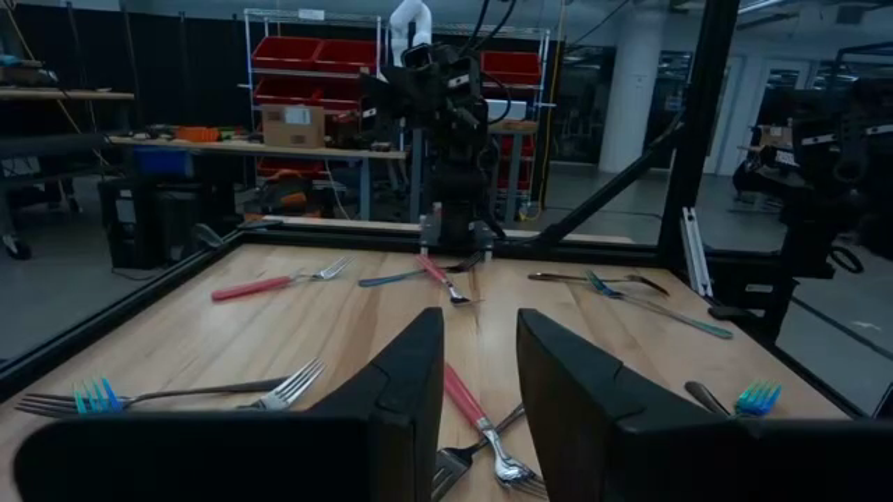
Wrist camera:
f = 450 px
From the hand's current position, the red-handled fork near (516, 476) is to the right.
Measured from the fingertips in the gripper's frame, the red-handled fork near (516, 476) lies 3.7 cm to the right, 19.8 cm down and 14.7 cm forward.
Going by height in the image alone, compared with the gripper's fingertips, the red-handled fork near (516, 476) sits lower.
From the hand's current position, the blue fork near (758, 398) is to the right.
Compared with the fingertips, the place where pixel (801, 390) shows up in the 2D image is lower.
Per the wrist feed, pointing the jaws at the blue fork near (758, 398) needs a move down.
